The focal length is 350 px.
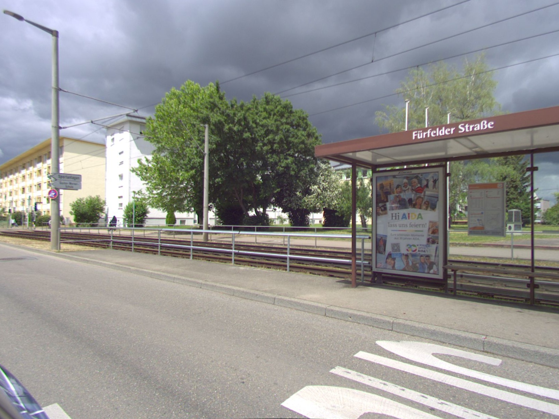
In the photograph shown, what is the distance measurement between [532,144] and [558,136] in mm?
600

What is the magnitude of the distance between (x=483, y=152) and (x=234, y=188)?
78.5 feet

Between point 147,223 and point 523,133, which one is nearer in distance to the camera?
point 523,133

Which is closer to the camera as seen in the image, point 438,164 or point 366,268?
point 438,164

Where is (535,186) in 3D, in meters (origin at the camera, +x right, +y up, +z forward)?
(3.76, 0.32, 5.05)

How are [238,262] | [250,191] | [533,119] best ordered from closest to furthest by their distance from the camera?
[533,119] < [238,262] < [250,191]

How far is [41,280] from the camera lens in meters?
8.23

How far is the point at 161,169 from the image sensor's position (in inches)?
1047

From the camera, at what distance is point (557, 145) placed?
16.1 feet

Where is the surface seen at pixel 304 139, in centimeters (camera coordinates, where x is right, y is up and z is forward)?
(183, 506, 2595)

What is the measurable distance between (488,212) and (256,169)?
21.6 metres

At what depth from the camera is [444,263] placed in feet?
19.0

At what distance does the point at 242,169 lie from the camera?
27178 millimetres

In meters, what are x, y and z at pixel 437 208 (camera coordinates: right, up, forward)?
(2.70, 0.01, 5.93)

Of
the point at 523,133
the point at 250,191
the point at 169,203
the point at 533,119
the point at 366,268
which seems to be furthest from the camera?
the point at 250,191

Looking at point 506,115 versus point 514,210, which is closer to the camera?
point 506,115

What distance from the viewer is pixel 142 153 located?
40.9 meters

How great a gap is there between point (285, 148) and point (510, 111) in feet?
74.8

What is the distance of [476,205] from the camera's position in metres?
5.53

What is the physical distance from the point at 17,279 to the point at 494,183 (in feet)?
33.4

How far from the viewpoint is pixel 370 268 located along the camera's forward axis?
32.8ft

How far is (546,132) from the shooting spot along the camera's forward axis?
431cm

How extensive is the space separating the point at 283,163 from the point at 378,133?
21.0 metres
